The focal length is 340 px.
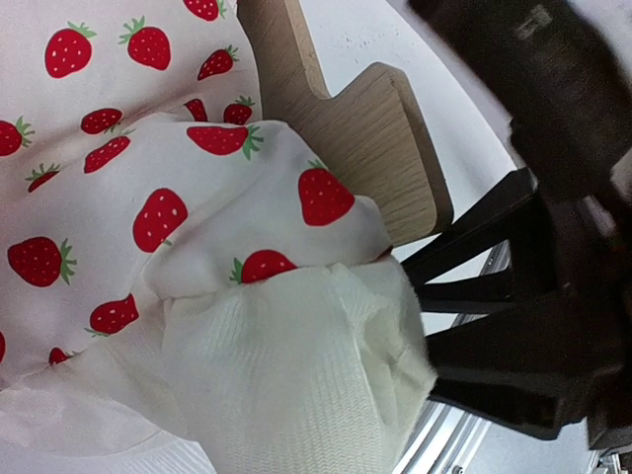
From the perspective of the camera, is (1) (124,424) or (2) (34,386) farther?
(1) (124,424)

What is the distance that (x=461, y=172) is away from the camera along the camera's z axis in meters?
0.371

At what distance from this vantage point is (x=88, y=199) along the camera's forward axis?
0.080m

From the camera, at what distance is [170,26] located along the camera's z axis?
0.100 meters

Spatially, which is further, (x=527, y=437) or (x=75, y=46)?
(x=527, y=437)

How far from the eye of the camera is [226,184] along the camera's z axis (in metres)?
0.086

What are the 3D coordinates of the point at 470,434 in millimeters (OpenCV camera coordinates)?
(161, 200, 261)

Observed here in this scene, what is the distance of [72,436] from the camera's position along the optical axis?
113 millimetres

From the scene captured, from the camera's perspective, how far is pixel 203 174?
0.280ft

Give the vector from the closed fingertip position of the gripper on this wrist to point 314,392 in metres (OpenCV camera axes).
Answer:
(0.002, -0.023, -0.035)

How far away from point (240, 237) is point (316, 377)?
3.9cm

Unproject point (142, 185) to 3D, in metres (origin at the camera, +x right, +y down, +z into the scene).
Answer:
(-0.044, -0.013, 0.083)

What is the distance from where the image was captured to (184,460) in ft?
0.578

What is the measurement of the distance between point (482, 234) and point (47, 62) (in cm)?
15.5

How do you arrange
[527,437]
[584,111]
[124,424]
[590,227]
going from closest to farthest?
[584,111], [590,227], [124,424], [527,437]

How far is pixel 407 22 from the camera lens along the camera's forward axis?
1.410 ft

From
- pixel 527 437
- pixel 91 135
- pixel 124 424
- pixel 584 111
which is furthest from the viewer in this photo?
pixel 527 437

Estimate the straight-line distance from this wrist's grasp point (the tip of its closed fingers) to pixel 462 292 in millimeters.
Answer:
85

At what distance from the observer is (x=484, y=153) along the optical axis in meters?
0.410

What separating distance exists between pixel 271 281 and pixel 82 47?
0.313 ft

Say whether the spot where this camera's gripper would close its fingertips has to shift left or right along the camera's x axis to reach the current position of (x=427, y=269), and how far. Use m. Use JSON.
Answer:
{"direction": "right", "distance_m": 0.047}

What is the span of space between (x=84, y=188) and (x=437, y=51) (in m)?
0.531

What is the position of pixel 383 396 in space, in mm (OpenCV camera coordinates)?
(17, 36, 66)

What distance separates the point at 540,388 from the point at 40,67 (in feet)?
0.535

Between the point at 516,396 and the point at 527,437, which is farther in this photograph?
the point at 527,437

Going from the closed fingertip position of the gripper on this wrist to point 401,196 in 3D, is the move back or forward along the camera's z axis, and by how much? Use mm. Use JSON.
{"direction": "forward", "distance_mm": 31}
